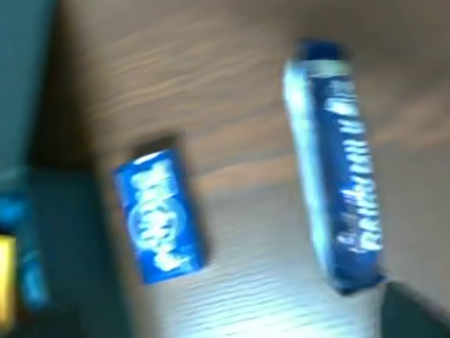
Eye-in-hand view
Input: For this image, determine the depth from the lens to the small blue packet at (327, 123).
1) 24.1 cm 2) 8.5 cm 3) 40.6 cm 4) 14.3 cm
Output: 1
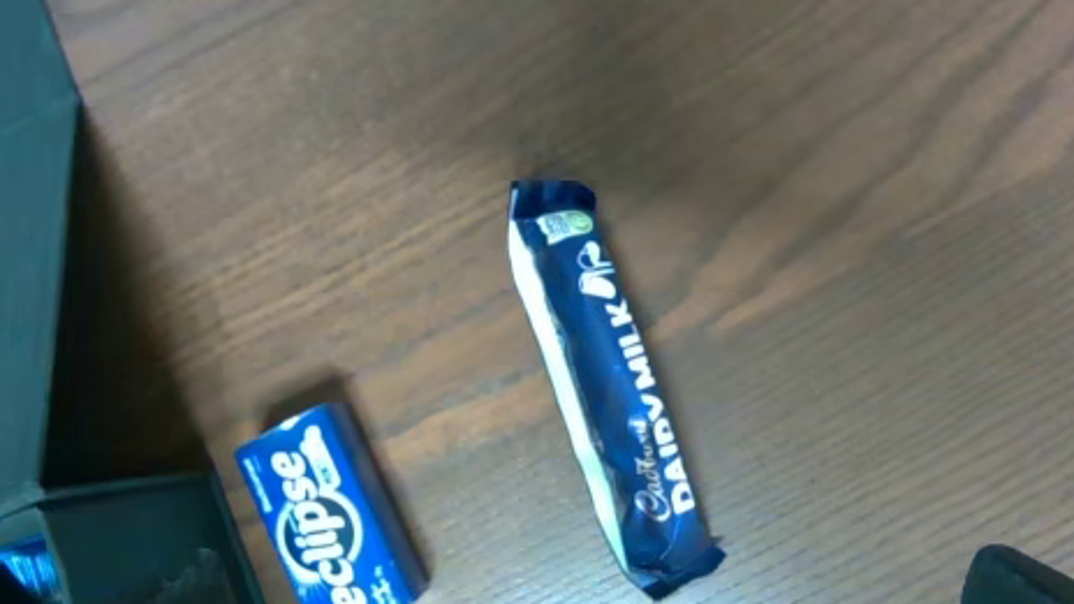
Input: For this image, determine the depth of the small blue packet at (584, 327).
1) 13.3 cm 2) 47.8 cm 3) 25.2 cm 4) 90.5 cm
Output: 3
